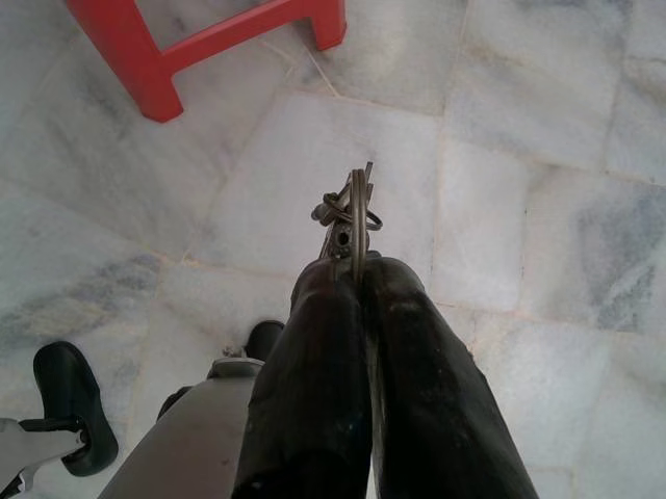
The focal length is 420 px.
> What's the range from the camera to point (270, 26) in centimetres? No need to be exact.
Roughly 55 cm
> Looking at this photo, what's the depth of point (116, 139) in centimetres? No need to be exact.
Roughly 64 cm
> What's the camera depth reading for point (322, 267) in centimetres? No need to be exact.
Roughly 8 cm
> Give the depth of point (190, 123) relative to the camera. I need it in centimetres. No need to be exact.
Roughly 65 cm
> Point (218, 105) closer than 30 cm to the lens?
No
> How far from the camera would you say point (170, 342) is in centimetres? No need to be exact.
Roughly 63 cm
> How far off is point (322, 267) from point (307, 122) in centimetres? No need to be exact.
Roughly 61 cm
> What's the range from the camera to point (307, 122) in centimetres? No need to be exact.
Roughly 66 cm
